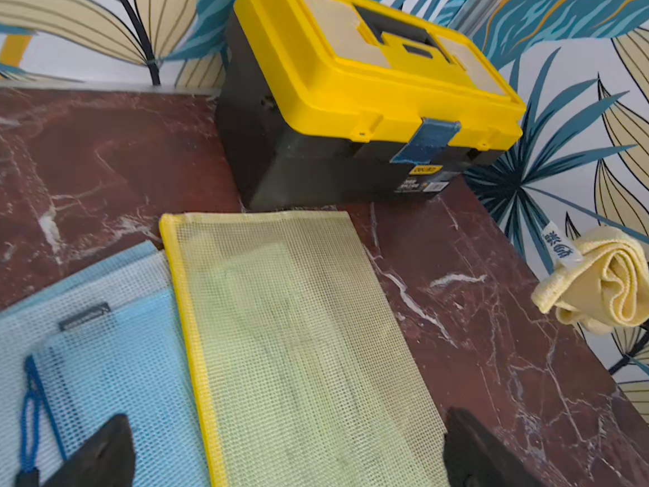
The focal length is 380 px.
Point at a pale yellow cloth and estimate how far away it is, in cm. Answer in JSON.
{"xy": [601, 294], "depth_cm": 25.5}
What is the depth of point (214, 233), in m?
0.38
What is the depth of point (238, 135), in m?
0.41
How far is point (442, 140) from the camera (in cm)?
40.5
